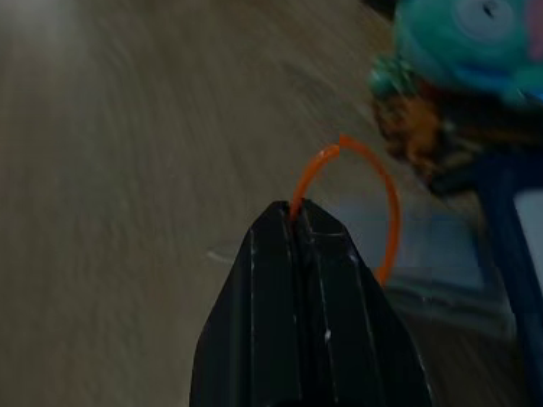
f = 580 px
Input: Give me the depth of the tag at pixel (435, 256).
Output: About 19.5 cm from the camera.
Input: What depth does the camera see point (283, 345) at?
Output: Depth: 7.2 cm.
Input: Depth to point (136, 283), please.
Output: 21.9 cm or so.
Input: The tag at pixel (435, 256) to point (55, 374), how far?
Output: That's roughly 13.3 cm.
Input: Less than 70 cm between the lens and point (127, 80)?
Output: Yep.
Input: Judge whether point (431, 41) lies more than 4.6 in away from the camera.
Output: Yep.
